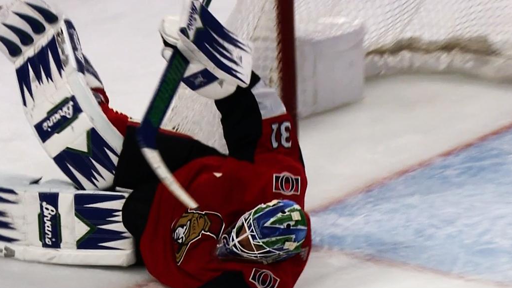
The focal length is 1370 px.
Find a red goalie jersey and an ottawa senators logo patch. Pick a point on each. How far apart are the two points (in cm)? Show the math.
Red goalie jersey: at (231, 199), depth: about 487.2 cm
Ottawa senators logo patch: at (194, 229), depth: about 476.4 cm
Offset across the image: about 16.7 cm
Depth offset = 487.2 - 476.4 = 10.8 cm
Distance = sqrt(offset across the image^2 + depth offset^2) = sqrt(16.7^2 + 10.8^2) = 19.9 cm
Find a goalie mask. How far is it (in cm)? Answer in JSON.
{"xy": [265, 233], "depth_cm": 447.1}
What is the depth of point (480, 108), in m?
6.762
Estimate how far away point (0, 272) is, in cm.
510.2
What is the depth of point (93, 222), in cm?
502.2
